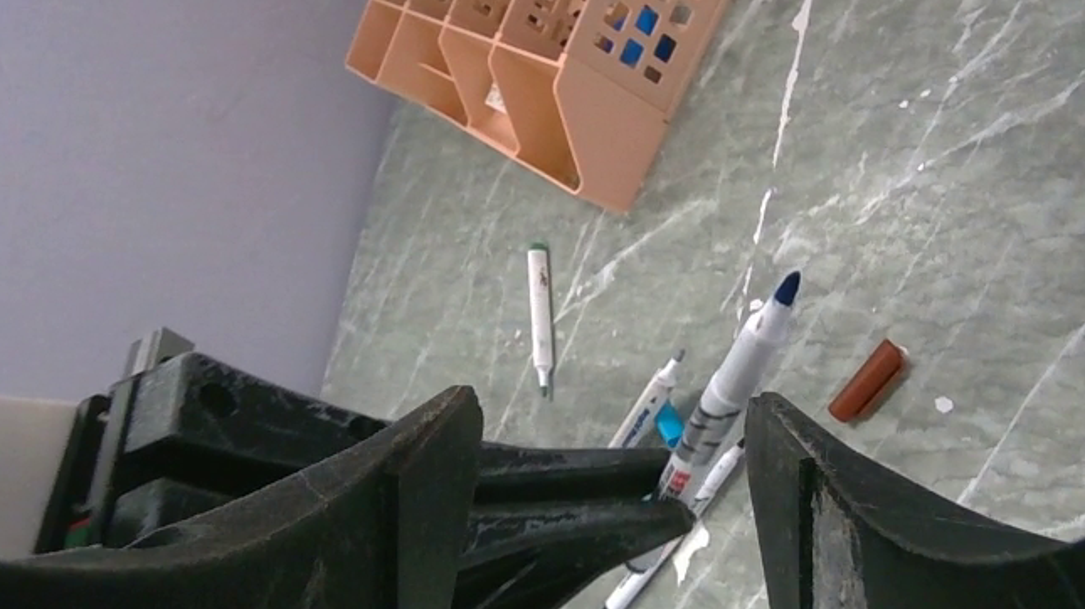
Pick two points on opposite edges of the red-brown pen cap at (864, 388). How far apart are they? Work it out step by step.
Physical size ~ 4.2 cm
Opposite edges: (839, 419), (899, 347)
Apparent size = sqrt((899 - 839)**2 + (419 - 347)**2) = 94 px
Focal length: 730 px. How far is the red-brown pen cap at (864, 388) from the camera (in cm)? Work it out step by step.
Distance from the camera = focal length * physical size / apparent size = 730 * 4.2 / 94 = 32.6 cm
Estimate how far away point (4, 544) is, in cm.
13.3
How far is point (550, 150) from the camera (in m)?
0.51
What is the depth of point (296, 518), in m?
0.08
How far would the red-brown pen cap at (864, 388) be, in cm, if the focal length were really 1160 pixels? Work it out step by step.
Distance from the camera = focal length * physical size / apparent size = 1160 * 4.2 / 94 = 51.8 cm
